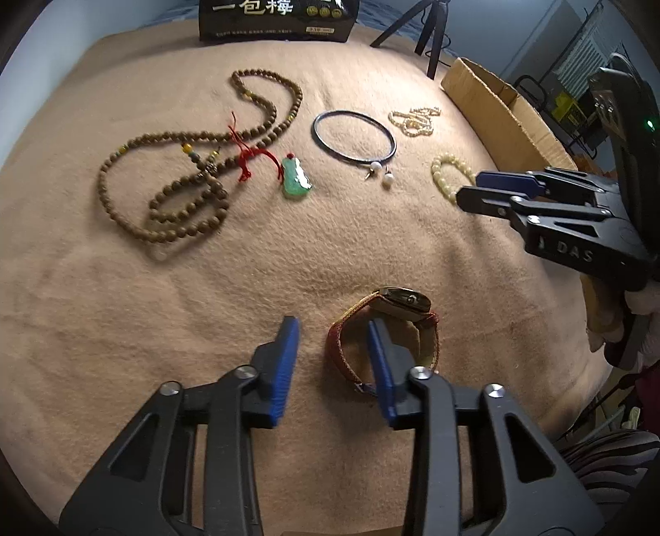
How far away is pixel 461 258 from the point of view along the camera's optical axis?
0.552ft

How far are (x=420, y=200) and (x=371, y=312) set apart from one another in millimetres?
96

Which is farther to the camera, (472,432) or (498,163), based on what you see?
(498,163)

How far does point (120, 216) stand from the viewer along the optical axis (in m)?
0.117

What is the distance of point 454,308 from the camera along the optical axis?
0.495 ft

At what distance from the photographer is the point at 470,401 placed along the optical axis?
0.066m

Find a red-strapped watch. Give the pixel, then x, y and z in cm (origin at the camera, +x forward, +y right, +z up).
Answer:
[413,305], at (12.3, 4.2, -2.3)

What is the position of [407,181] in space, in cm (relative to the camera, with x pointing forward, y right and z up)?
(18.4, 6.0, 6.1)

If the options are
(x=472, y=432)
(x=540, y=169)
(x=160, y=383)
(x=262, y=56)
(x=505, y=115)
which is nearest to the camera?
(x=472, y=432)

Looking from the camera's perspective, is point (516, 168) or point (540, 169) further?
point (516, 168)

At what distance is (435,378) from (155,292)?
13.7 centimetres

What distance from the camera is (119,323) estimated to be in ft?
0.328

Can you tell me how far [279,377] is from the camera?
79 mm

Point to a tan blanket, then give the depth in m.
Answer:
(124, 313), 0.103 m

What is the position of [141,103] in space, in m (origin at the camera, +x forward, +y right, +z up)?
(0.158, -0.182, 0.152)

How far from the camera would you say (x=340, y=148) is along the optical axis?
0.181 meters

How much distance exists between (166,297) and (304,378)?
0.275 feet

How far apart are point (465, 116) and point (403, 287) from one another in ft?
0.916

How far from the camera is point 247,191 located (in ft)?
0.485
